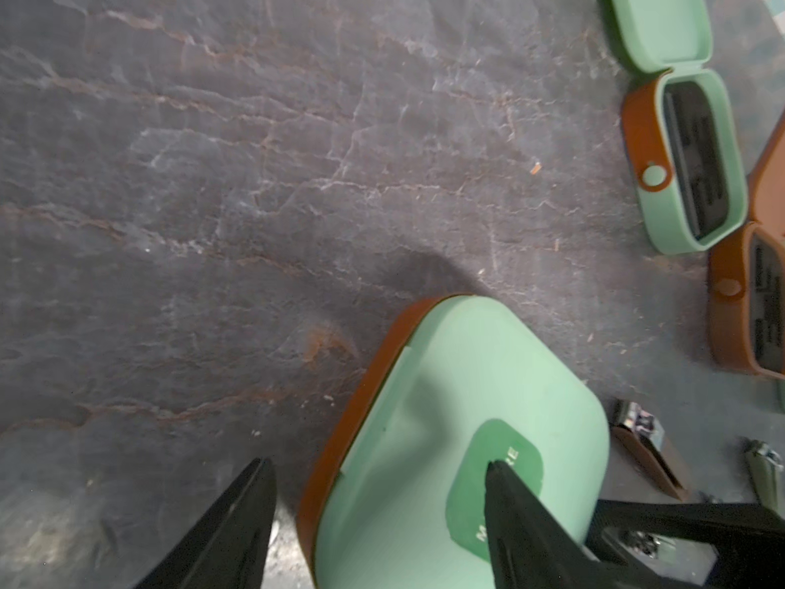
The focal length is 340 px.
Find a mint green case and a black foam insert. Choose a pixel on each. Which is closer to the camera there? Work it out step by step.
Mint green case: at (480, 396), depth ~ 11.4 cm
Black foam insert: at (767, 319), depth ~ 26.7 cm
Depths: 11.4 < 26.7
Closer to the camera: mint green case
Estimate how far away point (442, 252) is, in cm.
14.5
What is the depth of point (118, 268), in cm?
9.5
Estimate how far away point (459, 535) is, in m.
0.107
